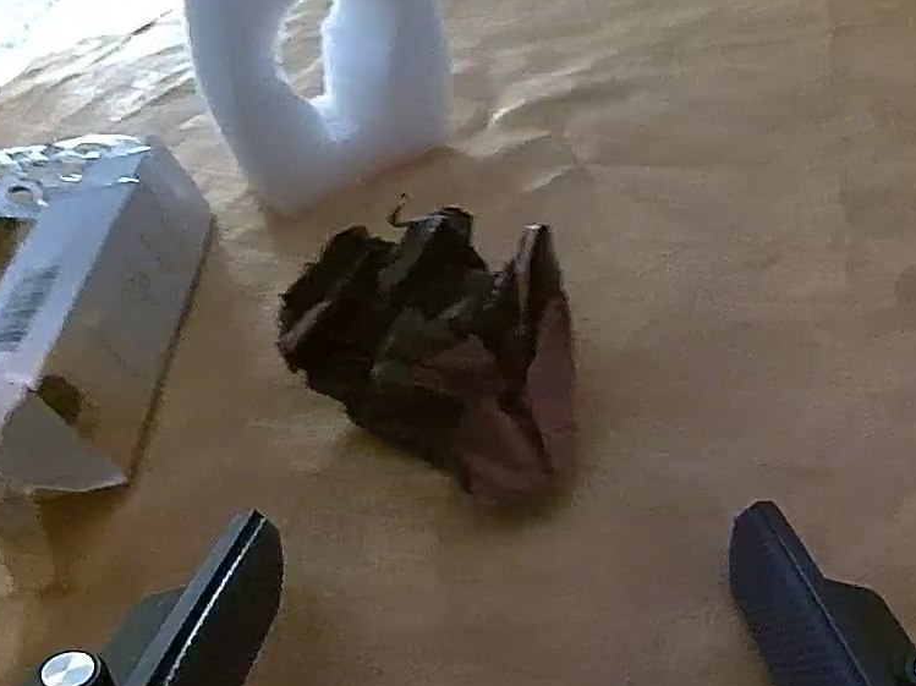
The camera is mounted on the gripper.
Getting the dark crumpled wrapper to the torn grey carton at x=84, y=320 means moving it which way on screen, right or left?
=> left
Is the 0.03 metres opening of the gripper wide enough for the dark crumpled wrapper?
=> nope
